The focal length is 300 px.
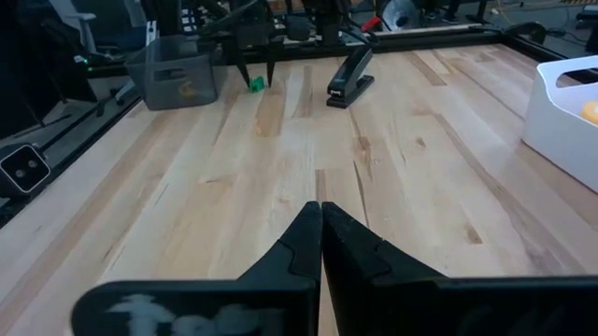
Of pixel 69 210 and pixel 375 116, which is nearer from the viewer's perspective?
pixel 69 210

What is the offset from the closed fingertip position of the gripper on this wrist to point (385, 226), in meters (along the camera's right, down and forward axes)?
(0.065, 0.032, 0.153)

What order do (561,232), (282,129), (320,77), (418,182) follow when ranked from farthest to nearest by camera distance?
1. (320,77)
2. (282,129)
3. (418,182)
4. (561,232)

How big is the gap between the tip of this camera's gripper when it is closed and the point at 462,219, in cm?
20.2

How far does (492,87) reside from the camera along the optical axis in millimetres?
466

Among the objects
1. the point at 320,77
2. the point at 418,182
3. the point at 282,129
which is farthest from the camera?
the point at 320,77

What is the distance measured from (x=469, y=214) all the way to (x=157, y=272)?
268mm

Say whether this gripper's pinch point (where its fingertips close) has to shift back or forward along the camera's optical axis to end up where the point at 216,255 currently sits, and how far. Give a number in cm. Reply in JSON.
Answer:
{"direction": "forward", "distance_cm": 14.4}

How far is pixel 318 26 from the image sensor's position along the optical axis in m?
0.654

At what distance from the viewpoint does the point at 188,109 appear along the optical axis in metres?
0.501

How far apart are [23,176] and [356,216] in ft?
1.168

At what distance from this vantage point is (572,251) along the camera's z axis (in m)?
0.226

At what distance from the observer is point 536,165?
309 millimetres

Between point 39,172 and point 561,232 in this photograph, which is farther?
point 39,172

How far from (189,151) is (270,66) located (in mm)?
234

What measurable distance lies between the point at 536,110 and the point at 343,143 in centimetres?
20.5

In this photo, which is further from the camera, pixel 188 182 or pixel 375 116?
pixel 375 116

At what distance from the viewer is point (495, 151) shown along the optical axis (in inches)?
13.15

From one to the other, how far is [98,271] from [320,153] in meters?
0.245

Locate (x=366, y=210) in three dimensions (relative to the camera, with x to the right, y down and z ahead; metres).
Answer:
(0.063, 0.039, 0.280)

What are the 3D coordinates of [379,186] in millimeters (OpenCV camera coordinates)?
(82, 19, 305)

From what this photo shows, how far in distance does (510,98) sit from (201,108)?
469 millimetres

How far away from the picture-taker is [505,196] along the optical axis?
279 mm

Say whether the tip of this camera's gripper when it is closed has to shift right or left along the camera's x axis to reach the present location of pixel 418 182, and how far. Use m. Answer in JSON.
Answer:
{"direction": "right", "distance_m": 0.110}

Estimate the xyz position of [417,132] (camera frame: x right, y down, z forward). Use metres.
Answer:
(0.150, -0.045, 0.381)

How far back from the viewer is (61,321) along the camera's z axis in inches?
8.53

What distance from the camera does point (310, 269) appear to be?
0.062 m
